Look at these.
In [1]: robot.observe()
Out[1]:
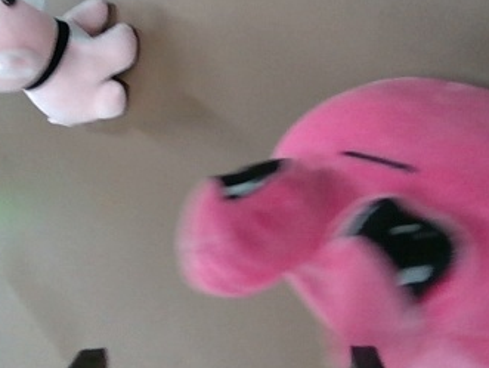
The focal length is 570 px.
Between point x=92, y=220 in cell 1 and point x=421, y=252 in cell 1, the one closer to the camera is point x=421, y=252 in cell 1.
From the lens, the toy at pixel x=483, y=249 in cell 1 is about twenty centimetres away.
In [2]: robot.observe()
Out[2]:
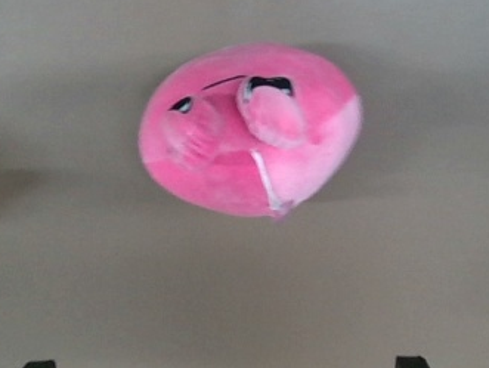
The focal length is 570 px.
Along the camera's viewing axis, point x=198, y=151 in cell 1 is fifty-one centimetres out.
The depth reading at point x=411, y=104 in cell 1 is twenty-four centimetres.
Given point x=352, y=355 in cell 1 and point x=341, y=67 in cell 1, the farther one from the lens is point x=341, y=67 in cell 1.
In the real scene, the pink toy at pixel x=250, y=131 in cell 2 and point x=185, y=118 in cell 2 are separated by five centimetres, point to point.
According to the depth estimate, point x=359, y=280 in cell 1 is eighteen centimetres from the camera.
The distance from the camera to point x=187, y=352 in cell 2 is sixty-six centimetres.
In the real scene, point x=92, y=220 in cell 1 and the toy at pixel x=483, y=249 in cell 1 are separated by fifty-three centimetres, point to point.
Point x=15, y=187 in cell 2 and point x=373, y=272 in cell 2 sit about forty centimetres from each other.
